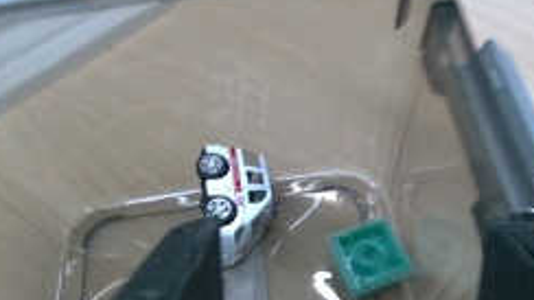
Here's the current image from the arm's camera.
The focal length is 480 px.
What's the span of the toy car along its longest direction?
2.3 inches
gripper aperture needed for the glossy teal plastic brick?
1.4 inches
i need the depth for the glossy teal plastic brick
9.8 inches
